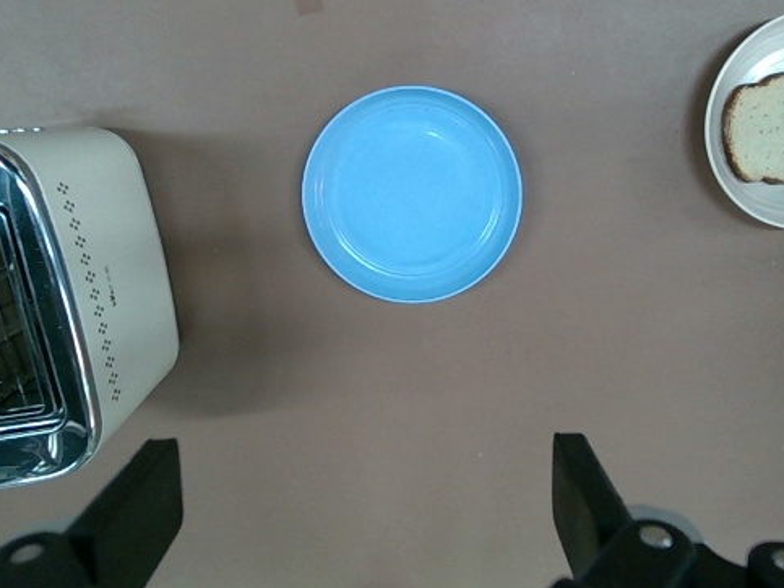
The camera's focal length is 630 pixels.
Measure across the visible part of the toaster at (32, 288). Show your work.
Real span ≈ 25.5 cm
Opposite edges: (32, 129), (32, 481)
Apparent span = 481 - 129 = 352 px
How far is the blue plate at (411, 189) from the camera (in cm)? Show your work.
Real span ≈ 20.0 cm
Opposite edges: (302, 194), (521, 194)
Apparent span = 521 - 302 = 219 px
Depth = focal length * real span / apparent span = 630 * 20.0 / 219 = 57.5 cm
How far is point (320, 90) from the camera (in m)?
0.577
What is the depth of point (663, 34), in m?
0.570
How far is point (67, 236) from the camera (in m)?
0.437
